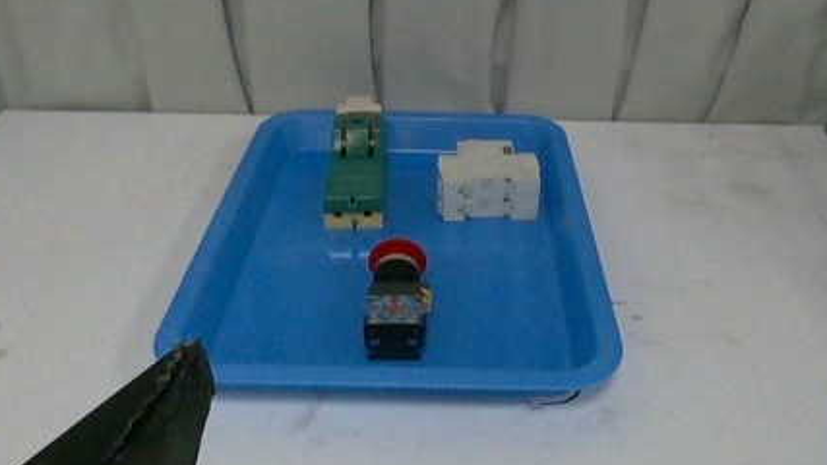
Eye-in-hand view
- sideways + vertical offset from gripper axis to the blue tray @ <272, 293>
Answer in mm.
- 120 millimetres to the left, 246 millimetres down.
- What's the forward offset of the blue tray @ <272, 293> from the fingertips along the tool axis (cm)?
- 33.2 centimetres.
